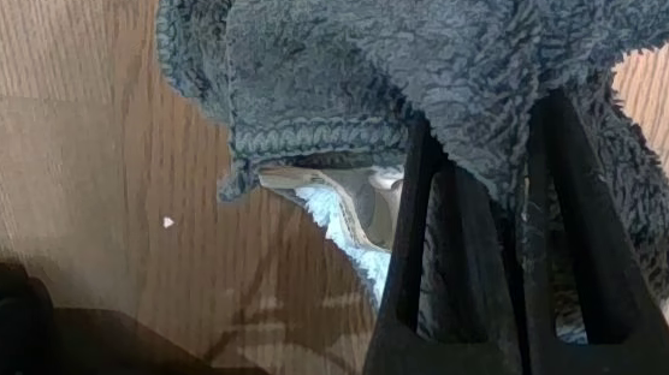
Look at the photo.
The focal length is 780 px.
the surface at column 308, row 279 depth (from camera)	547mm.
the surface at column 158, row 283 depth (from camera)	570mm.
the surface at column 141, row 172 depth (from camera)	529mm.
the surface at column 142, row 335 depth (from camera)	595mm.
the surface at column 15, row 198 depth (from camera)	555mm.
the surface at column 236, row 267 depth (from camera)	552mm.
